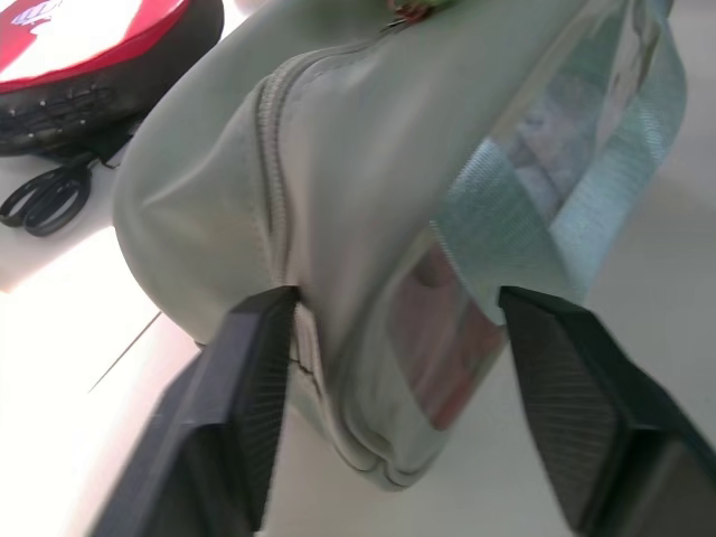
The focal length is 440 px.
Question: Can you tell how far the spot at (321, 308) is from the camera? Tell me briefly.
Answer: Depth: 0.095 m.

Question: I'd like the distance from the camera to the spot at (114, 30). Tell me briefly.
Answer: Somewhere near 0.308 m.

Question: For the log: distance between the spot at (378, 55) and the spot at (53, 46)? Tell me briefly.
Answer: About 0.322 m, straight-line.

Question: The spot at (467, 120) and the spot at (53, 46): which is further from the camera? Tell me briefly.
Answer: Probably the spot at (53, 46).

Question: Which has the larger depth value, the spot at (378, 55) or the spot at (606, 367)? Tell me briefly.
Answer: the spot at (378, 55)

